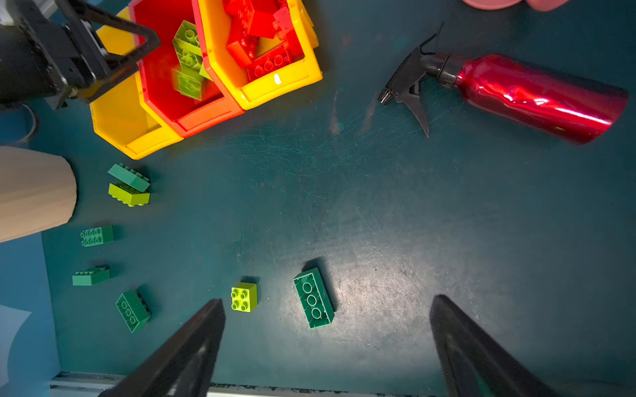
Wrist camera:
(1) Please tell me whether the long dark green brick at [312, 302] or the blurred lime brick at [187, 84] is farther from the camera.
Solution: the blurred lime brick
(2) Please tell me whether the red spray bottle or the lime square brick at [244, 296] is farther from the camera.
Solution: the lime square brick
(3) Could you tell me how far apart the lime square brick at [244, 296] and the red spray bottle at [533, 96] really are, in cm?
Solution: 39.9 centimeters
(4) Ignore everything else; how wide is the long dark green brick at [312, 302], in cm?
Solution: 3.8 centimeters
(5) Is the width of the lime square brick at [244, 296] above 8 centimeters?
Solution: no
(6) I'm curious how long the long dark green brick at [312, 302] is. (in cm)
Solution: 7.0 centimeters
